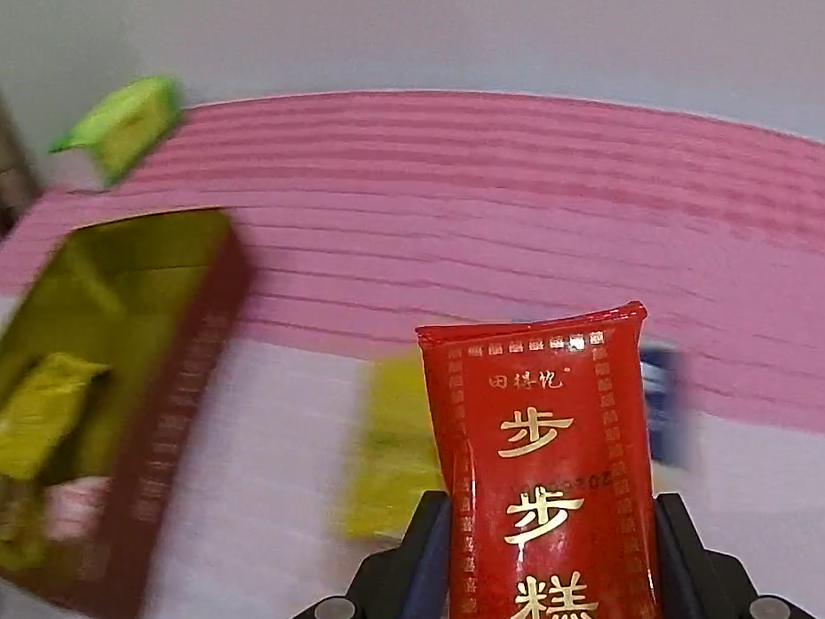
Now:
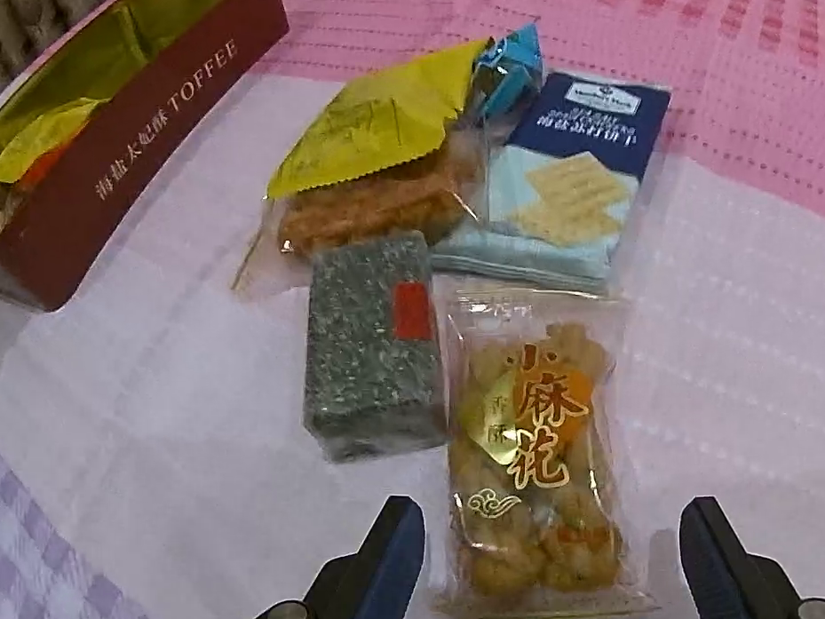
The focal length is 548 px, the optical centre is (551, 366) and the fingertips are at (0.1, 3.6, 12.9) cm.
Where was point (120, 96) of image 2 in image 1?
[123, 389]
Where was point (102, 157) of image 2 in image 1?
[133, 481]
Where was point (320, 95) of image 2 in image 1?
[329, 375]
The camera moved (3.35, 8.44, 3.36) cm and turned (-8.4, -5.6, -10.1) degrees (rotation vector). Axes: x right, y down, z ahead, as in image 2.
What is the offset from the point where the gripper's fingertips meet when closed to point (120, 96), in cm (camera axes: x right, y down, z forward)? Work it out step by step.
Same point in image 1: (123, 389)
Lens distortion: too large to triangulate
Estimated depth ≈ 16.9 cm
Right of the camera ≈ -19.8 cm
Down from the camera ≈ -12.4 cm
Offset = (right, down, depth) - fingertips = (-19.8, -12.4, 16.9) - (0.1, 3.6, 12.9) = (-19.9, -16.0, 4.0) cm
Between the fingers? no
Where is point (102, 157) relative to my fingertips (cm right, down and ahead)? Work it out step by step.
Same point in image 1: (133, 481)
Lens distortion: too large to triangulate
Estimated depth ≈ 17.1 cm
Right of the camera ≈ -20.3 cm
Down from the camera ≈ -9.4 cm
Offset = (right, down, depth) - fingertips = (-20.3, -9.4, 17.1) - (0.1, 3.6, 12.9) = (-20.4, -13.0, 4.2) cm
Between the fingers? no
